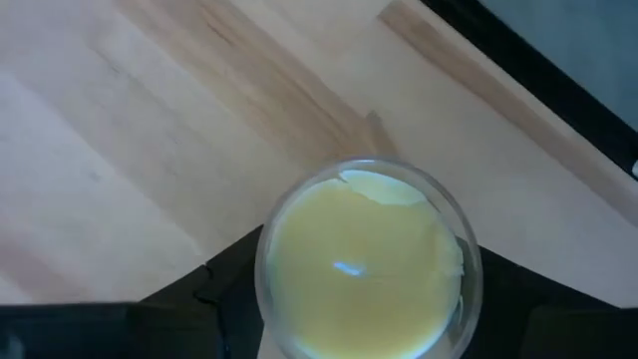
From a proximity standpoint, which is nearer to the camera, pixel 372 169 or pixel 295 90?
pixel 372 169

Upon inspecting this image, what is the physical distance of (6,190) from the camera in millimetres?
124

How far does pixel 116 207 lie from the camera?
0.129 m

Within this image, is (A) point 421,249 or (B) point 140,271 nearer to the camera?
(A) point 421,249

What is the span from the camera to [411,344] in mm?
74

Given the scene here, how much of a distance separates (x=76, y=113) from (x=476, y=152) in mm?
186

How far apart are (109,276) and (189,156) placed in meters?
0.056

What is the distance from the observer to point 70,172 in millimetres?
129

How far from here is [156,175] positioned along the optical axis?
13.5cm

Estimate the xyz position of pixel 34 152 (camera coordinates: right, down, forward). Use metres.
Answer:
(-0.116, -0.012, 0.129)

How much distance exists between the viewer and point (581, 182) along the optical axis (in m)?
0.163

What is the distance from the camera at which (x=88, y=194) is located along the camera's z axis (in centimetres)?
12.8

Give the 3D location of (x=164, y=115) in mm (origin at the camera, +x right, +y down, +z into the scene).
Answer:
(-70, -30, 142)

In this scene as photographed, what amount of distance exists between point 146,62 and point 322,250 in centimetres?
12.7

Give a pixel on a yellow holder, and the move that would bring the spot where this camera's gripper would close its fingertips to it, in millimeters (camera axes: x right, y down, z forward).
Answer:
(368, 261), offset (2, 1, -29)

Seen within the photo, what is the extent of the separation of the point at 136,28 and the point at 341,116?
106 mm

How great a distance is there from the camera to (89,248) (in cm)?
12.3

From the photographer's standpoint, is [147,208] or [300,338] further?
[147,208]
